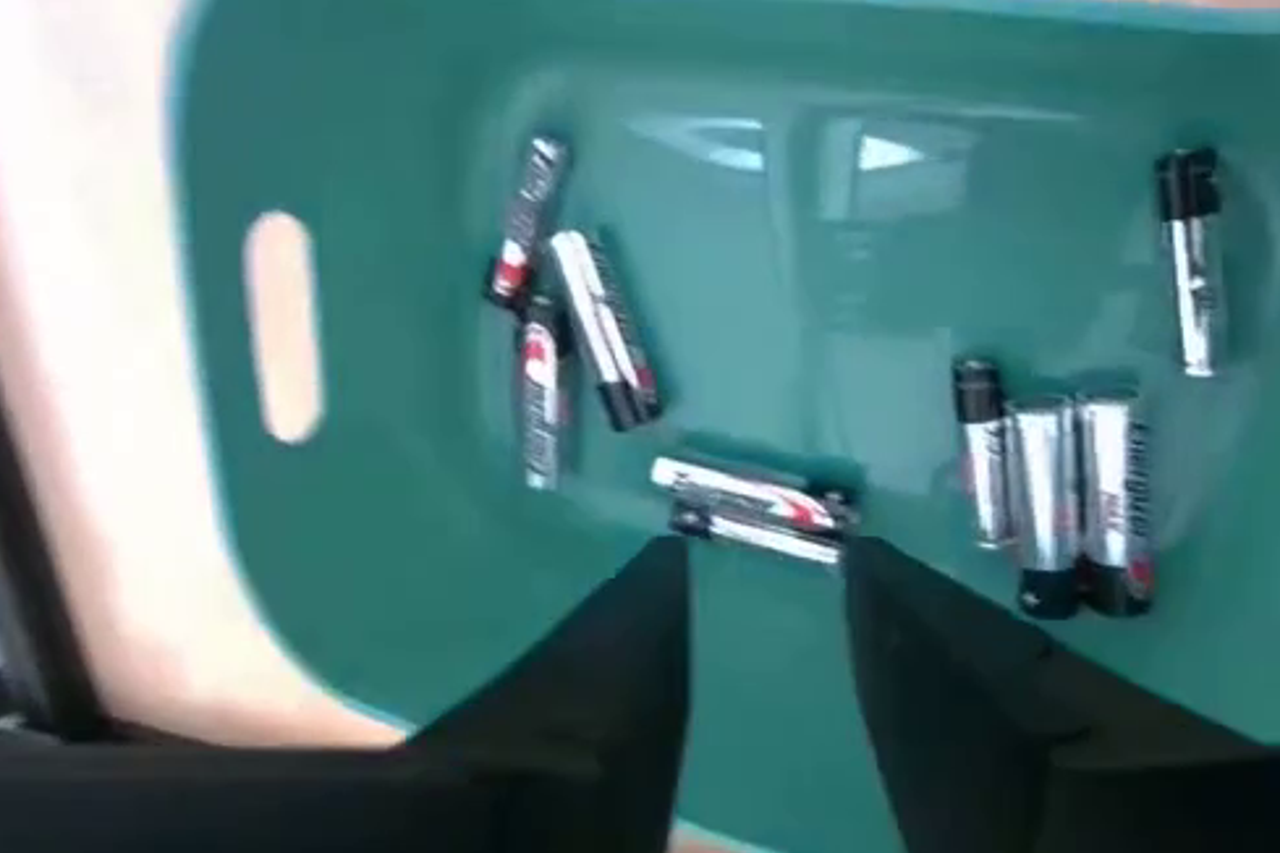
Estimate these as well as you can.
Taking error as where the robot ended minus where it should be, in image x increasing rightward: if it should be at the thin battery at (789, 508) but ended at the silvery battery at (1108, 409), is the error negative or positive? Answer: Positive.
A tight bounding box around the silvery battery at (1108, 409) must grow to also include the dark battery at (545, 158). Which side edge has to be pushed outward, the right or left one? Answer: Left.
Counting sideways only, which of the thin battery at (789, 508) or the dark battery at (545, 158) sits farther from the left side of the frame? Answer: The thin battery.
If this picture were rotated 90 degrees counterclockwise, which of the silvery battery at (1108, 409) or the dark battery at (545, 158) would be further left? Answer: The dark battery.
If y increases upward from the bottom of the image, is the y of the thin battery at (789, 508) minus the y of the dark battery at (545, 158) positive or negative? Answer: Negative.
